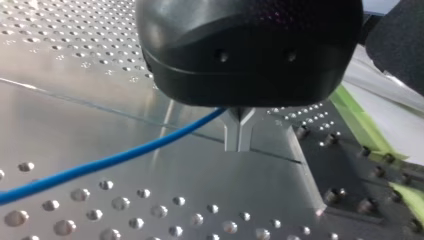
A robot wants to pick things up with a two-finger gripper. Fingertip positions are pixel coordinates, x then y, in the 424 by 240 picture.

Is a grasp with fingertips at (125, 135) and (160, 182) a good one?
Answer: Yes

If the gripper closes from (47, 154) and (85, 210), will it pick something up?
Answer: No

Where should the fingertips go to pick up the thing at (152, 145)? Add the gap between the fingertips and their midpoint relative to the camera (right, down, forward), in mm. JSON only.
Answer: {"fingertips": [[129, 141], [148, 174]], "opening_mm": 29, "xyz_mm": [-45, 16, 178]}

